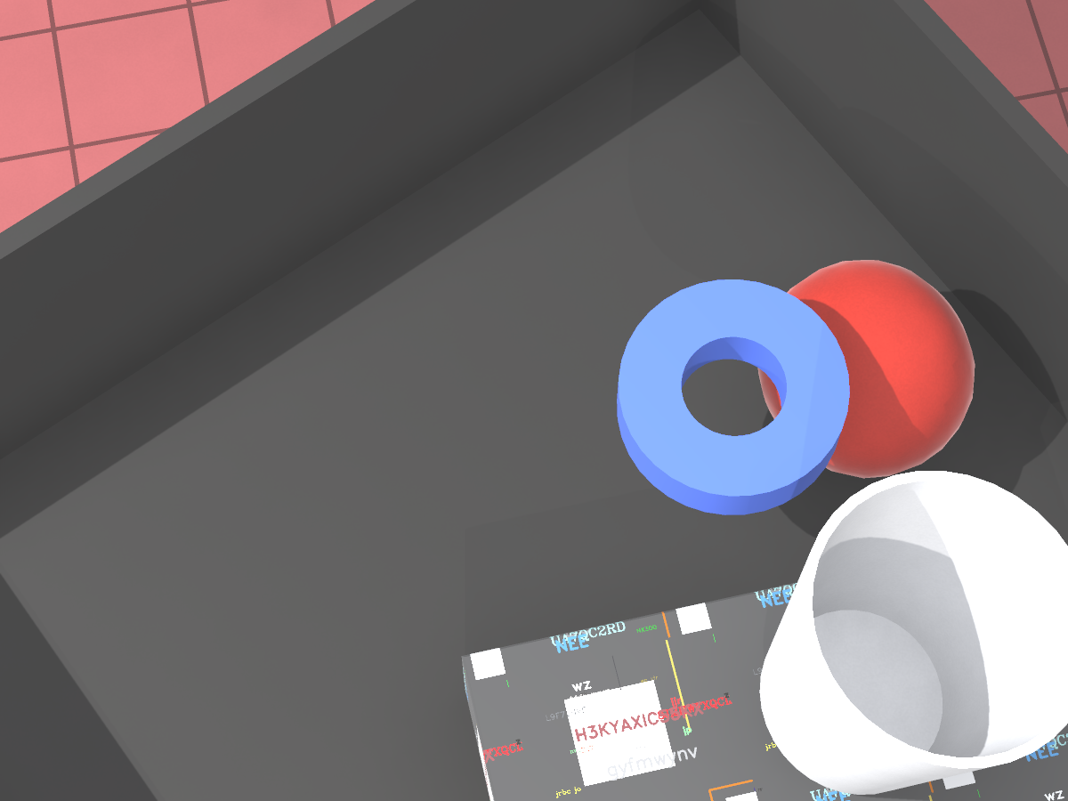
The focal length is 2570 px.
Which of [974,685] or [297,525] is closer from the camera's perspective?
[974,685]

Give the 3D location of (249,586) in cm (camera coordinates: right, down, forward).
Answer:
(-9.3, 6.1, 84.1)

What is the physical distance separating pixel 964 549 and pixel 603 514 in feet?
0.48

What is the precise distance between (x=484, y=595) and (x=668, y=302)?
122 mm

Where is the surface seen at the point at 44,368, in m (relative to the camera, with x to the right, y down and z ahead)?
(-0.158, -0.010, 0.829)

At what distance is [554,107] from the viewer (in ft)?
2.99

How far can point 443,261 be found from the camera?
2.915ft

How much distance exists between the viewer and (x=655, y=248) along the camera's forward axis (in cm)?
89.0

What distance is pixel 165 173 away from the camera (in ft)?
2.56

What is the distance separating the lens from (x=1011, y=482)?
2.803ft

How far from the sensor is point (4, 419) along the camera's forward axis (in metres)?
0.84

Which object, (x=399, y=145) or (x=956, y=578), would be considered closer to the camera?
(x=956, y=578)

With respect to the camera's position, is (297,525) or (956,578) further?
(297,525)

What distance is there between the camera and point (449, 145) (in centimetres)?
88.7

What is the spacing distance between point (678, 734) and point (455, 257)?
0.20 meters

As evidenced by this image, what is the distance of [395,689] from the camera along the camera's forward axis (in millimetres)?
827

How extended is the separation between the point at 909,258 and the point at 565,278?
119 mm
